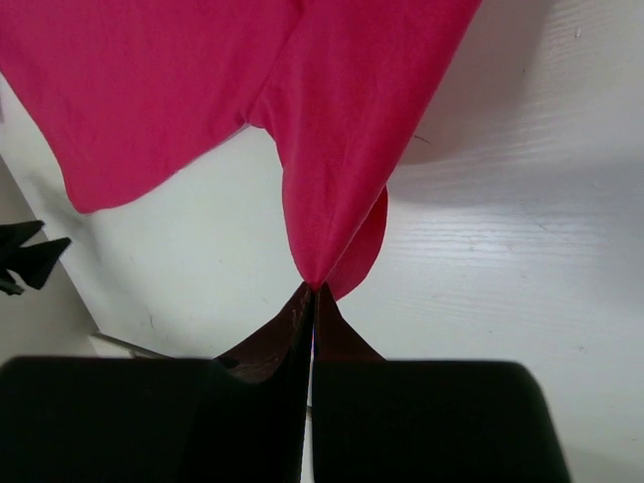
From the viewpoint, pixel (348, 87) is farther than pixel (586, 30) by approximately 42mm.
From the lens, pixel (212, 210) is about 350mm away.
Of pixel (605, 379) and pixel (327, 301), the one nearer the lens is pixel (327, 301).
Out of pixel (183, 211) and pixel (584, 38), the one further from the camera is pixel (183, 211).
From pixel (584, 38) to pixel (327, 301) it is 141mm.
